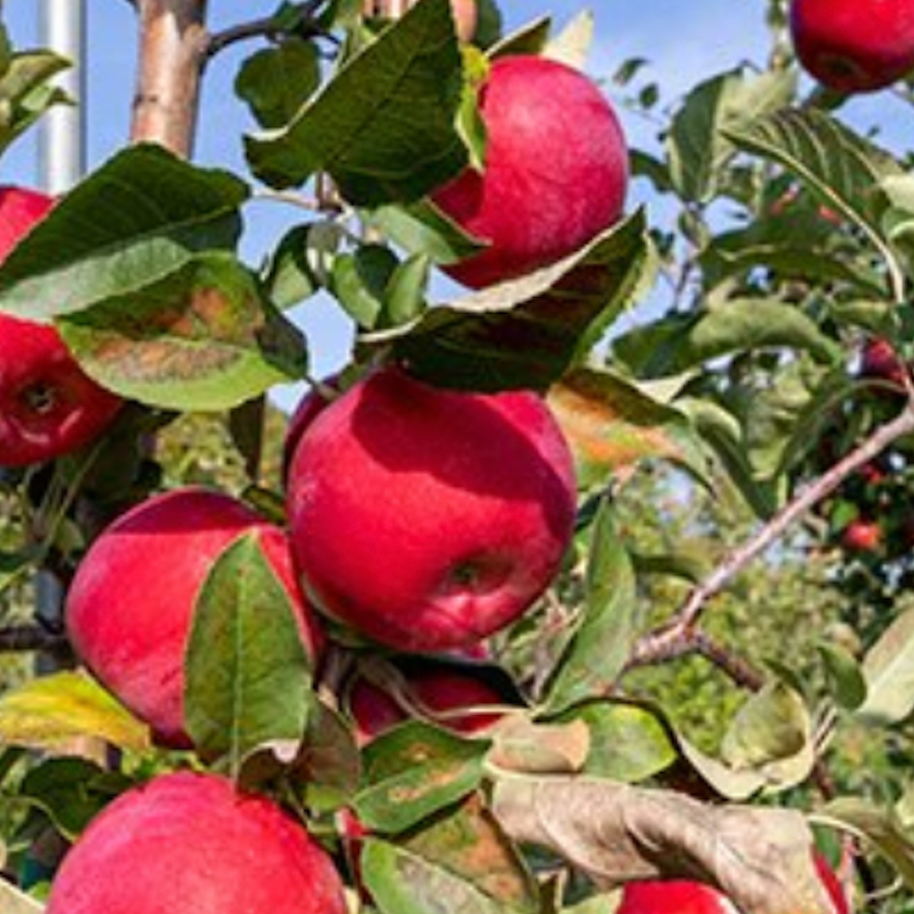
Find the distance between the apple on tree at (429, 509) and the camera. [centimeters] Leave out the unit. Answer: 87.7
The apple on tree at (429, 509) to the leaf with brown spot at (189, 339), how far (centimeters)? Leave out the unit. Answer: 8.2
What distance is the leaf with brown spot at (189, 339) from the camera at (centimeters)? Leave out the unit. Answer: 89.3
